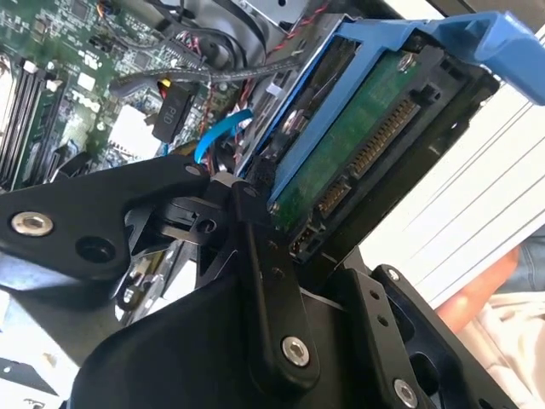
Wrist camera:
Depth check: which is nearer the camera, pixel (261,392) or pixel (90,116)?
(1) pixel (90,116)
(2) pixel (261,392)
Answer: 2
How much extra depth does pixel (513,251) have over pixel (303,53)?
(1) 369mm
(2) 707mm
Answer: 1
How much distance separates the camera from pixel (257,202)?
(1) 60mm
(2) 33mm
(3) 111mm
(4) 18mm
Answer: 3
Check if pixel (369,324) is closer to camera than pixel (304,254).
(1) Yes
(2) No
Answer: 1
